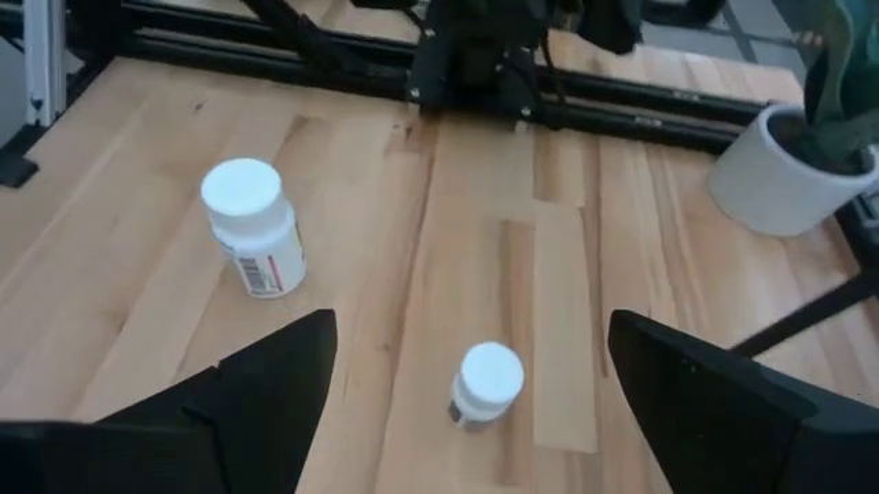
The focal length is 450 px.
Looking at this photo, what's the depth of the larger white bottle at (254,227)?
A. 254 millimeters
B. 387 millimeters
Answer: A
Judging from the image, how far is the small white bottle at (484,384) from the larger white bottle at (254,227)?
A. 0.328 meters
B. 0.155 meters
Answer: B
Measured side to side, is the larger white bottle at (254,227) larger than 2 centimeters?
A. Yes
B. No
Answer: A
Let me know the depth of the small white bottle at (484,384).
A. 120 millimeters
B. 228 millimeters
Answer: B
